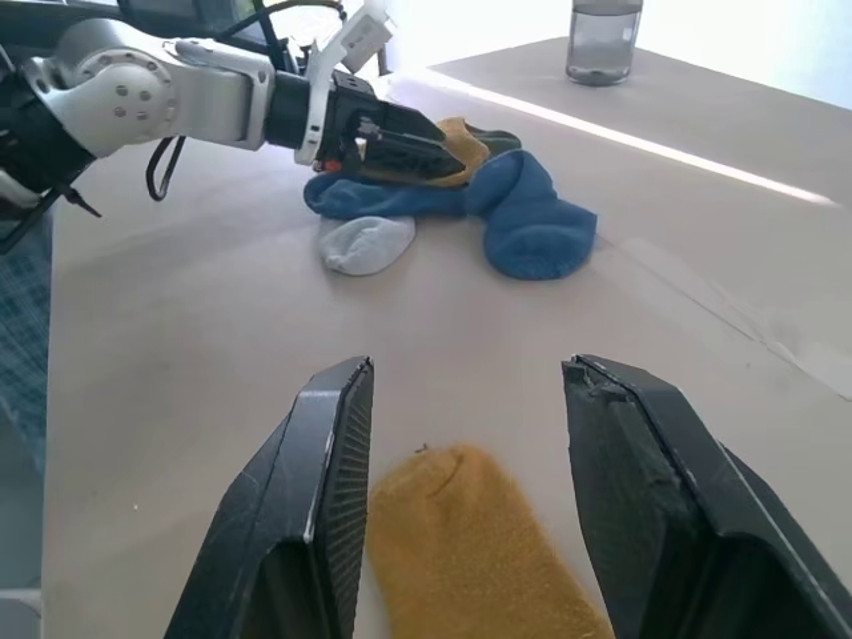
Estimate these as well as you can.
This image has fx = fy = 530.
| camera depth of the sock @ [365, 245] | 38.6 centimeters |
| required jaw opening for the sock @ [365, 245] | 6.8 centimeters |
